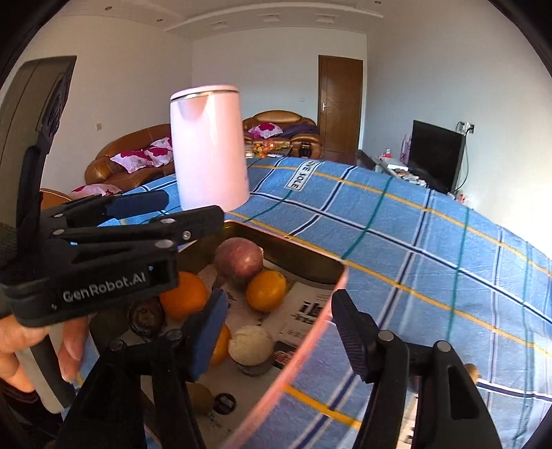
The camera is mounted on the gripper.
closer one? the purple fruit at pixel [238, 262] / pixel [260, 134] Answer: The purple fruit at pixel [238, 262]
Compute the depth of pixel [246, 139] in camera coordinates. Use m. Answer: About 3.070 m
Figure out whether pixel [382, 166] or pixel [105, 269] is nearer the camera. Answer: Pixel [105, 269]
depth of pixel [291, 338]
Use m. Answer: About 0.165 m
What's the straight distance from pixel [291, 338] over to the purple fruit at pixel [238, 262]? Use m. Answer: About 0.082 m
